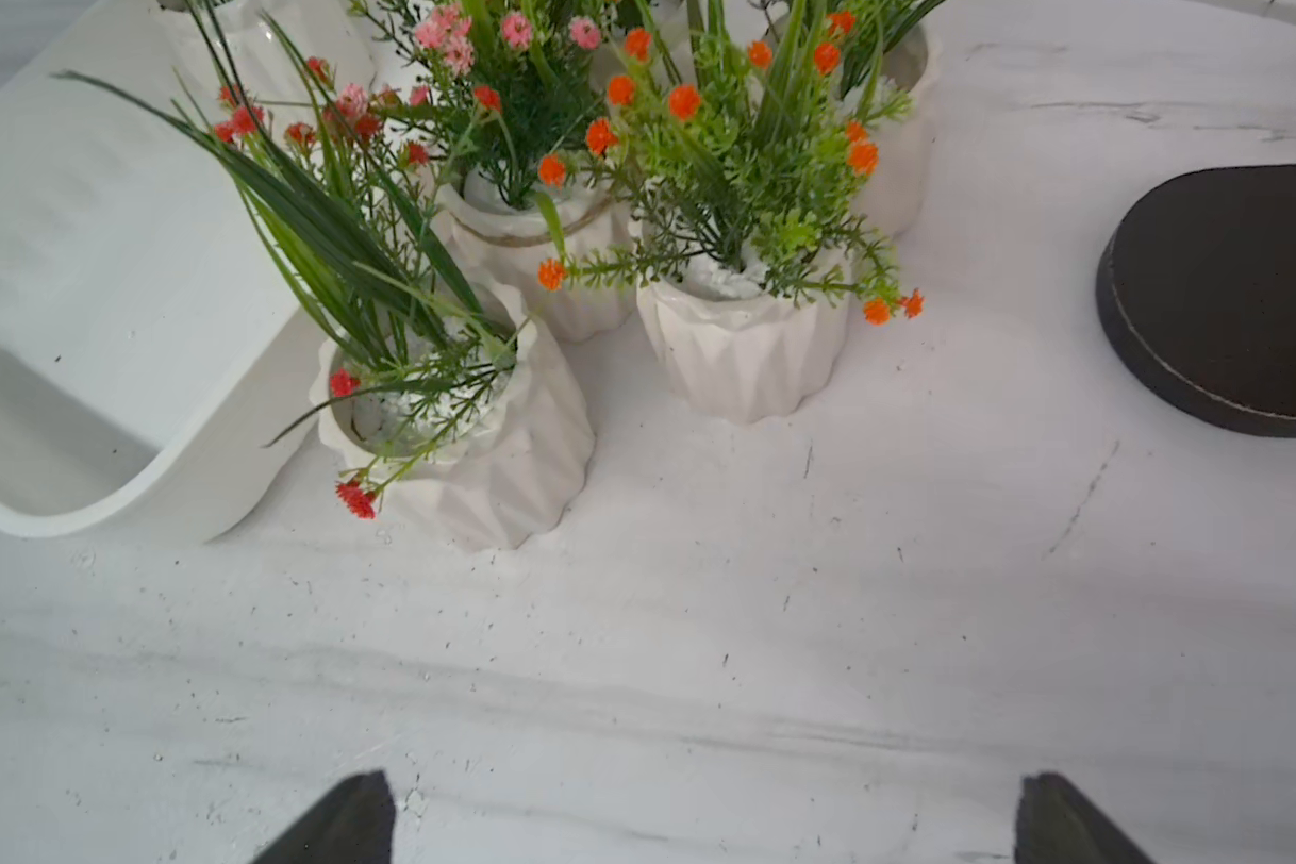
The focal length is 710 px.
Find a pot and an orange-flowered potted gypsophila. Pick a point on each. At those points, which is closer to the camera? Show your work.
Pot: at (492, 492), depth ≈ 26.7 cm
Orange-flowered potted gypsophila: at (733, 159), depth ≈ 21.0 cm
Comparison: 21.0 < 26.7
Answer: orange-flowered potted gypsophila
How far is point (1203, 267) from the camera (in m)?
0.304
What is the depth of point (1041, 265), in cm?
33.7
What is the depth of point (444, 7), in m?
0.239
